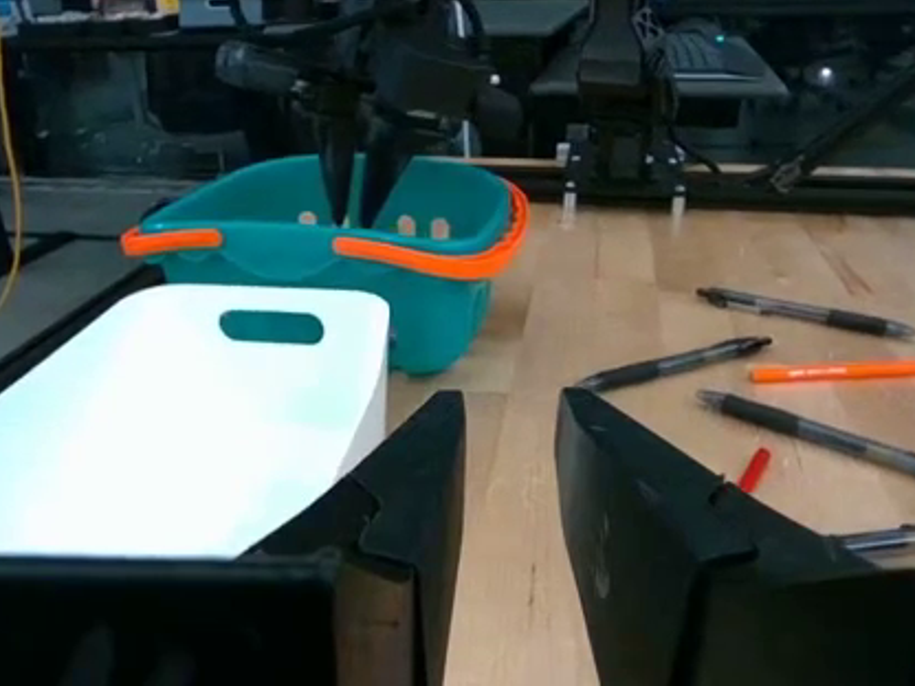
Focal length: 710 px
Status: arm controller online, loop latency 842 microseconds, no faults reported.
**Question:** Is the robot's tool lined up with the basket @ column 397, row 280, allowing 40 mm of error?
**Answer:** no

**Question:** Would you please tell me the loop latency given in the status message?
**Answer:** The loop latency is 842 microseconds.

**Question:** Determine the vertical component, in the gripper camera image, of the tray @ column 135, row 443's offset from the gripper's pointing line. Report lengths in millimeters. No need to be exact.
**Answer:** down 131 mm

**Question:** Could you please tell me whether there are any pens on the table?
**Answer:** Yes, there are pens on the table.

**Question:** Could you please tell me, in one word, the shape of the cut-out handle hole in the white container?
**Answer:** Oval

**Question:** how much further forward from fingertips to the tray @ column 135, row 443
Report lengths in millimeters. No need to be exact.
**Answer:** 206 mm

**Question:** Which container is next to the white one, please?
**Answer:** The teal basket with orange handles is next to the white container.

